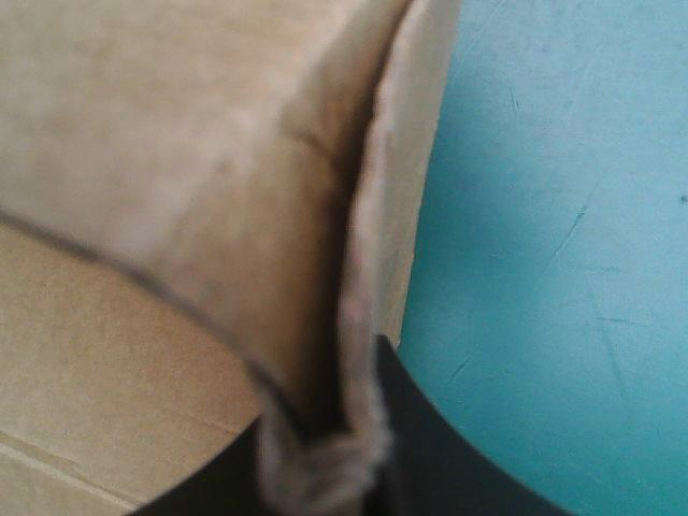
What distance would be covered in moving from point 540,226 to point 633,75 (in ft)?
0.219

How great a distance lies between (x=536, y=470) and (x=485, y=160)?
13.6 cm

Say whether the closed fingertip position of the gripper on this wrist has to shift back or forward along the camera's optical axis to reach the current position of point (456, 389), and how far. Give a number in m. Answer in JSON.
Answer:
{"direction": "forward", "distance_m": 0.118}

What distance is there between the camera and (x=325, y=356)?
10.4cm

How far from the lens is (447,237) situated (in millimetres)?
230

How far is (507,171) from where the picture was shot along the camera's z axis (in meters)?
0.221

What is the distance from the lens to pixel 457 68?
0.220m

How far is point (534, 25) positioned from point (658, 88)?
0.173 ft

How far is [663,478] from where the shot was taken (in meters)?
0.219

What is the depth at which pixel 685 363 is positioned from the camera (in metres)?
0.216

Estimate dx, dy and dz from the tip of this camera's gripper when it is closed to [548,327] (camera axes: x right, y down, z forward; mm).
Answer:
(86, 8, 105)

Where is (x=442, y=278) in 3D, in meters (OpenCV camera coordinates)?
(0.044, 0.020, 0.234)

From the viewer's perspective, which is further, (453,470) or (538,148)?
(538,148)

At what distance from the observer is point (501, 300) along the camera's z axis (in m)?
0.230

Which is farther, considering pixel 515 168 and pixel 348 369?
pixel 515 168

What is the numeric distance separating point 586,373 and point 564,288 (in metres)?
0.038

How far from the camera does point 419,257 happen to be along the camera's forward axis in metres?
0.234

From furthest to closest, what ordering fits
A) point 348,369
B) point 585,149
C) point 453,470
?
point 585,149, point 348,369, point 453,470

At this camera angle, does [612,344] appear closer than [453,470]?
No

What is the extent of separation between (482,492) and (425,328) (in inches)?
6.97

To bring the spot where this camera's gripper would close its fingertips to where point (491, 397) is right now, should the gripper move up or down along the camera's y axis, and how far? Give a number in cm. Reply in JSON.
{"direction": "down", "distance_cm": 4.1}

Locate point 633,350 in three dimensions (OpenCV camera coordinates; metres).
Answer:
(0.120, 0.049, 0.221)

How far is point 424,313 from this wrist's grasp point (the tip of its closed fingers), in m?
0.121

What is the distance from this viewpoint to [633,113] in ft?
0.682

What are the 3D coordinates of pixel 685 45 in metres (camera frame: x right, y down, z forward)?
(0.128, -0.070, 0.200)

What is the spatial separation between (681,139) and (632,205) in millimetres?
30

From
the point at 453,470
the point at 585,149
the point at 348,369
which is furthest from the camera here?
the point at 585,149
